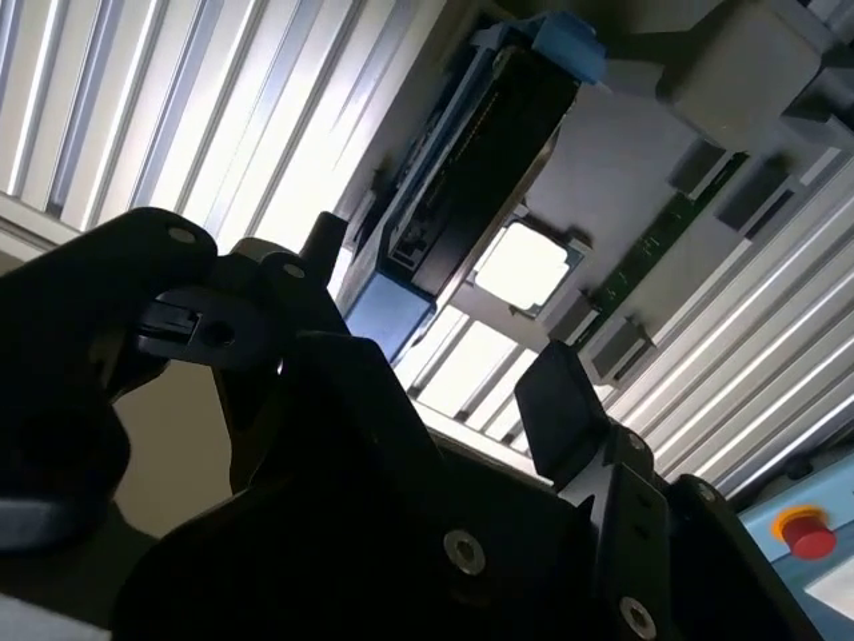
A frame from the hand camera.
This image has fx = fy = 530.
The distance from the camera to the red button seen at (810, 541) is 35.3 centimetres.
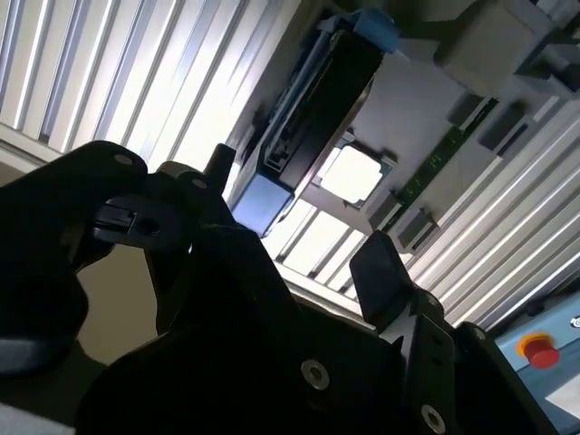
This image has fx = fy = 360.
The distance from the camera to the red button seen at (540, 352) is 36.3 centimetres.
